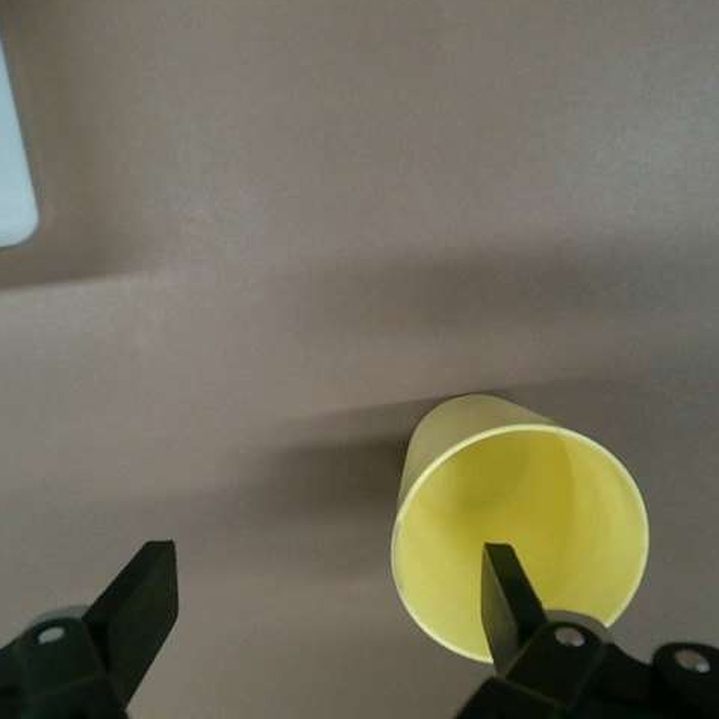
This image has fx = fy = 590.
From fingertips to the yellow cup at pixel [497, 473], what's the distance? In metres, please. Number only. 0.107
